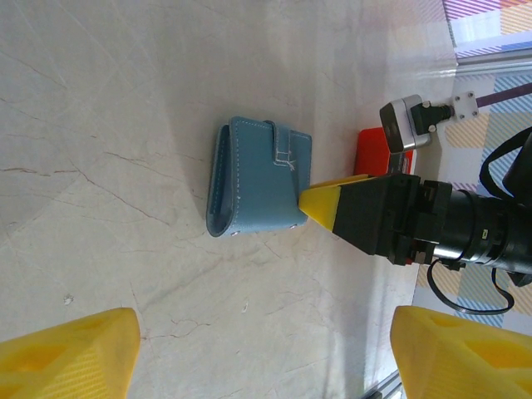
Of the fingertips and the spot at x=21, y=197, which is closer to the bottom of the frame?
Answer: the fingertips
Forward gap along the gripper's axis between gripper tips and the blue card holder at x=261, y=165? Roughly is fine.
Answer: around 14 centimeters
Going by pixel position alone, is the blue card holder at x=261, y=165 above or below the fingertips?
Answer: above
